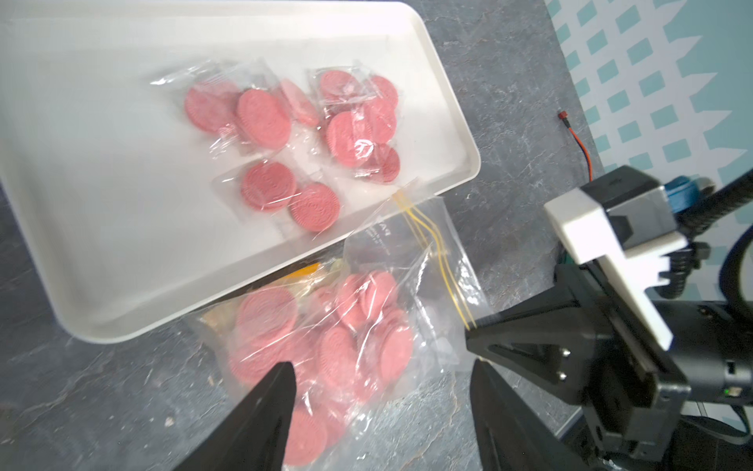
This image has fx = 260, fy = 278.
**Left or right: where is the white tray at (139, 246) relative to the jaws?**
left

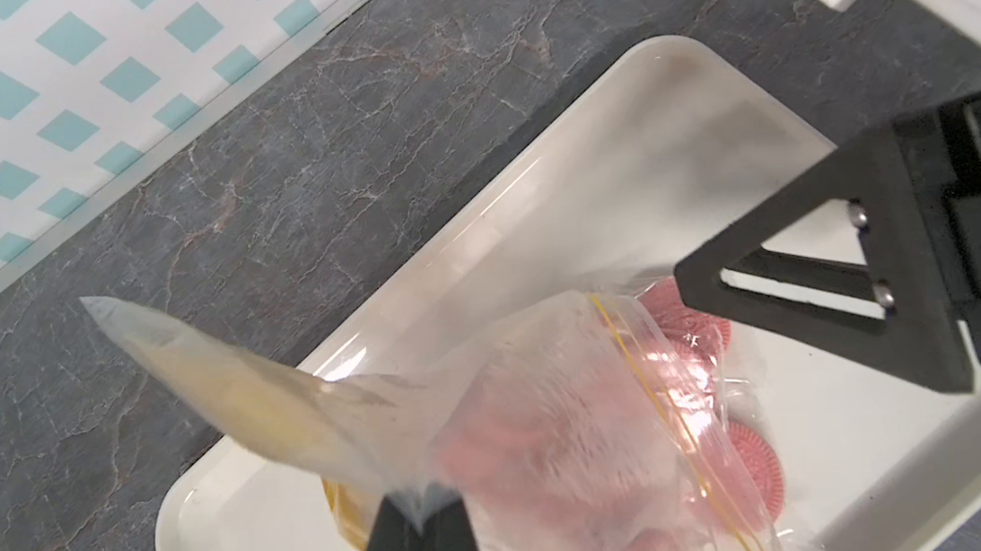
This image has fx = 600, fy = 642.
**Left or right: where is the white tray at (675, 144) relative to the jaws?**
right

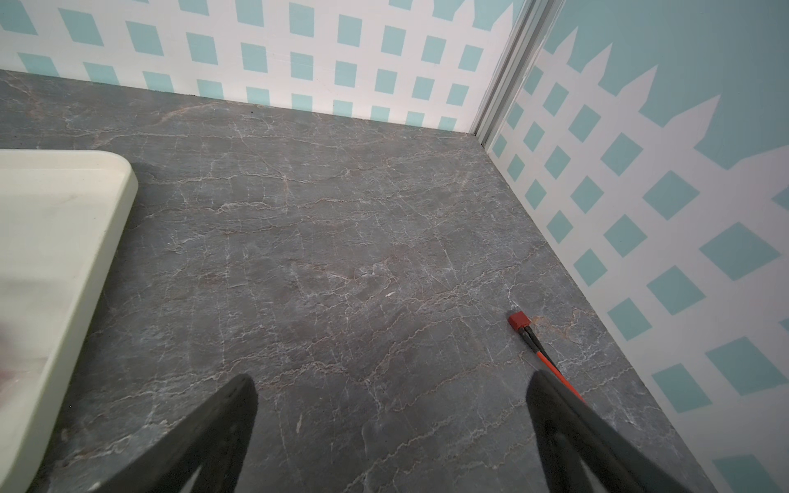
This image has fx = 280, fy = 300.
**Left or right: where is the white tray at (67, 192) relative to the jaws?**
left

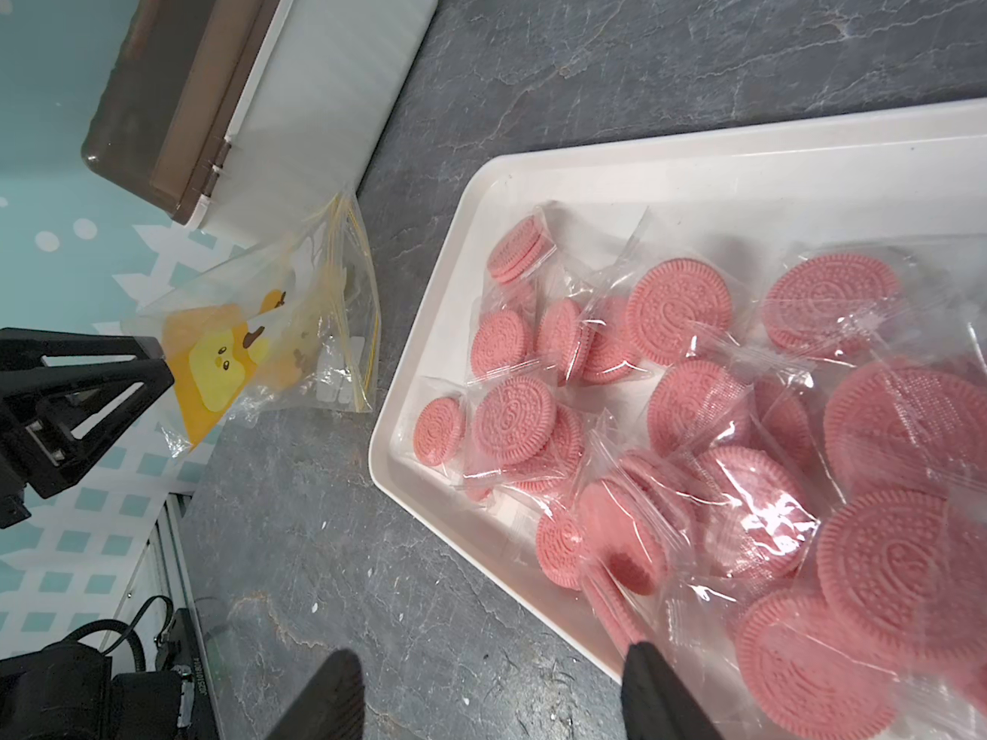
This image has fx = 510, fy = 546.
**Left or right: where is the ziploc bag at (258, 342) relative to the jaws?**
left

